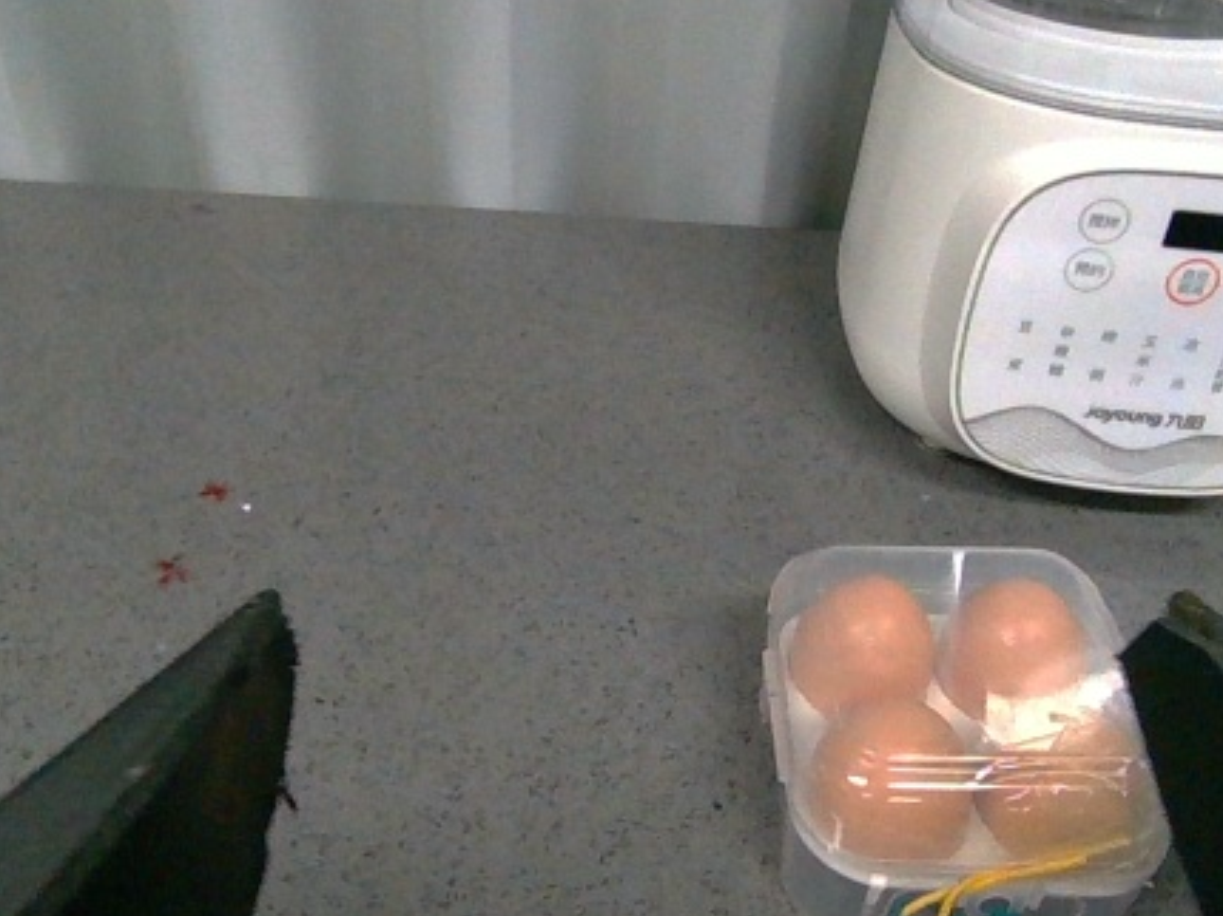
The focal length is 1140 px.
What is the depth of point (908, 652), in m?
0.328
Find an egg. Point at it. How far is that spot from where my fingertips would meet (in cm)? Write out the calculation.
Where the fingertips would meet: at (709, 635), depth ≈ 10.2 cm
Egg: at (860, 647), depth ≈ 32.5 cm
Ahead = object depth - fingertip depth = 32.5 - 10.2 = 22.3 cm
Right of the fingertips ≈ 6.3 cm
Down from the fingertips ≈ 5.1 cm
Distance = √(ahead² + right² + down²) = √(22.3² + 6.3² + 5.1²) = 23.7 cm
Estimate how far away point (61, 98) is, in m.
0.677
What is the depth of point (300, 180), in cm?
69.7
